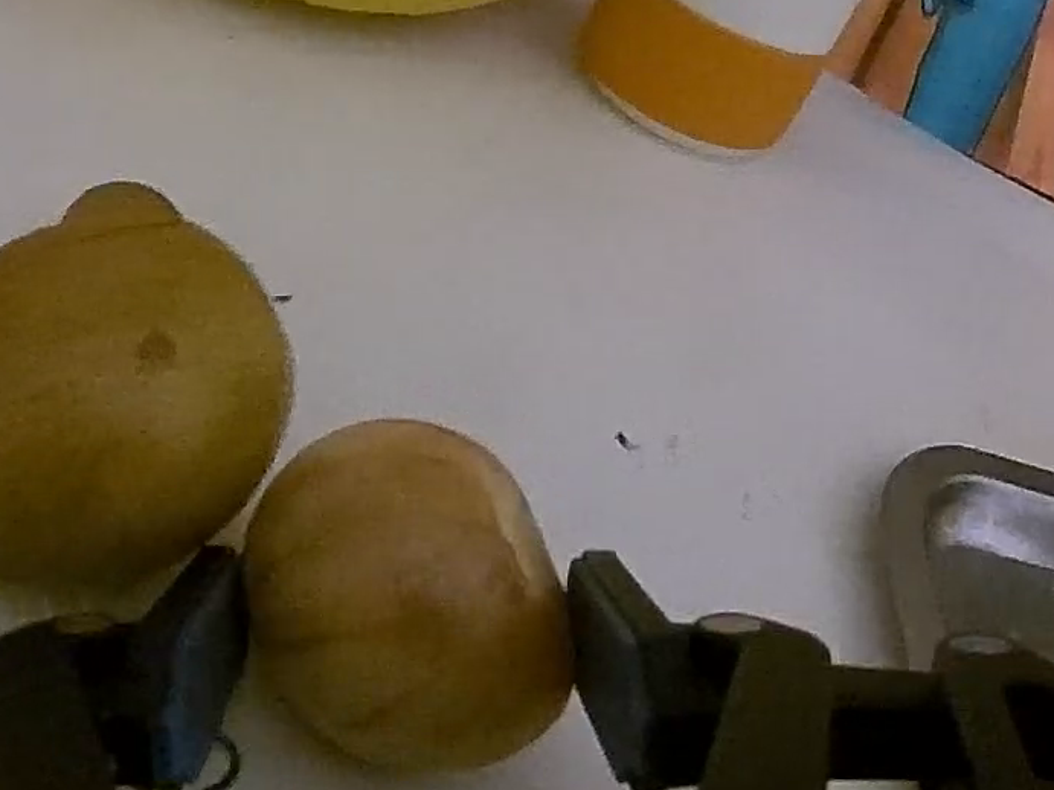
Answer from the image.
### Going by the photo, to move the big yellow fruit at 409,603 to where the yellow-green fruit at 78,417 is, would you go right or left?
Left

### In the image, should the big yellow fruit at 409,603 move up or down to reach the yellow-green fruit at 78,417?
Up

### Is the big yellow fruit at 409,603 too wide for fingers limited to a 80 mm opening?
Nope

